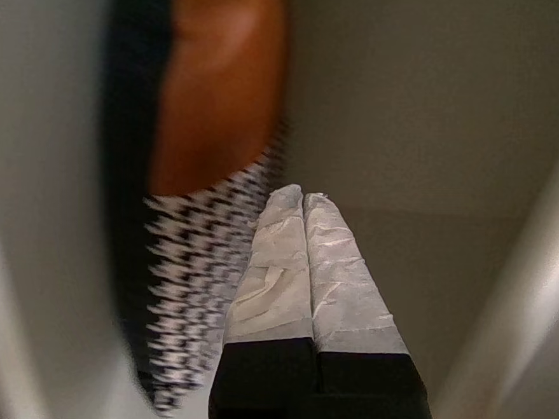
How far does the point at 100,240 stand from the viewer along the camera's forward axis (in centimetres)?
29.3

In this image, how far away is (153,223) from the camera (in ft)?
0.91

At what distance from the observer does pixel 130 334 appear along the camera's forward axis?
332mm

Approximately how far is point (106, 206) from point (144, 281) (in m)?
0.06

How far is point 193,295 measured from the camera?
1.019 ft

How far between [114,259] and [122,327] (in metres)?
0.07

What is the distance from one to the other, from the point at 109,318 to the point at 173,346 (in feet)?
0.19

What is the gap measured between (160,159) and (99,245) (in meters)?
0.09

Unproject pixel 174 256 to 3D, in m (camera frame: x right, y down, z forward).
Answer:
(-0.075, 0.034, 0.290)

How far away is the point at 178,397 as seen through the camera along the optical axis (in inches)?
13.89

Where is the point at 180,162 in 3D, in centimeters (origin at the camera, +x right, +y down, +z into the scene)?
(-6.3, -3.0, 25.9)

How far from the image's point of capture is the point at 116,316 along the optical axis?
13.21 inches

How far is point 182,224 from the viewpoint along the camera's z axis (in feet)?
0.91

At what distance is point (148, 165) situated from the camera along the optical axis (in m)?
0.26

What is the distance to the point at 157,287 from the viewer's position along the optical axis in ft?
0.99

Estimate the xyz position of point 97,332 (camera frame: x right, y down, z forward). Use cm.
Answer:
(-14.1, 9.5, 31.0)

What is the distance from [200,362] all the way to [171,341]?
1.42 inches

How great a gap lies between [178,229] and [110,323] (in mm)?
120
